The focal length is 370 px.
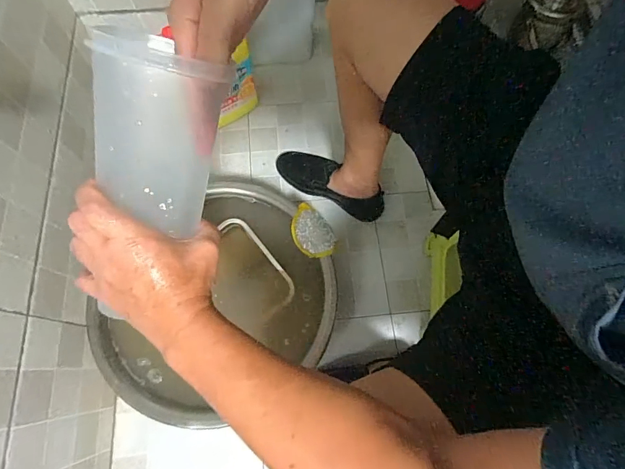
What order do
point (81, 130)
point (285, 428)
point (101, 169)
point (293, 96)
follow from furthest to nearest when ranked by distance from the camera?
point (293, 96) > point (81, 130) > point (101, 169) > point (285, 428)

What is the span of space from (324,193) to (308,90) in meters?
0.320

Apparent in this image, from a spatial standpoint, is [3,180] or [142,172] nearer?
[142,172]

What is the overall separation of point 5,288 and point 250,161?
23.19 inches

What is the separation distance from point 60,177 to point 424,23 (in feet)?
2.100

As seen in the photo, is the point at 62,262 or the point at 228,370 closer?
the point at 228,370

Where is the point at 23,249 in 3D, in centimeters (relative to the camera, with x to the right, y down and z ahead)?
(-42.4, 2.2, 54.2)

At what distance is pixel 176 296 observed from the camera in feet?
1.006

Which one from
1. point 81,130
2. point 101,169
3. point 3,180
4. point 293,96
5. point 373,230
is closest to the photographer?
point 101,169

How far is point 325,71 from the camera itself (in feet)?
3.446

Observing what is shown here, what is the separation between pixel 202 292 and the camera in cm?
32.0

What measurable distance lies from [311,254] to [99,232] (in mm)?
466

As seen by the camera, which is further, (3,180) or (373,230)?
(373,230)

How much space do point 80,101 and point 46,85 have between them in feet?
0.296

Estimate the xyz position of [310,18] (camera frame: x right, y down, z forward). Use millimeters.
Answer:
(-4, -607, 1033)

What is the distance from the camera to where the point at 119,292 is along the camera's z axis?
1.024ft

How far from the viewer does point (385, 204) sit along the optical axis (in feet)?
3.016

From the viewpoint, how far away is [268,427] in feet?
0.872

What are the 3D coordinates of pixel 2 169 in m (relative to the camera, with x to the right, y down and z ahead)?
(-0.439, -0.092, 0.521)

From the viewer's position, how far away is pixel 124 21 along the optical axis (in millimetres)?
758

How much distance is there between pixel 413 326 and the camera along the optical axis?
2.705ft

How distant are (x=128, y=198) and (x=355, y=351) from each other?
620 mm

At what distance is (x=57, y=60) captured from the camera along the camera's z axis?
67.1cm
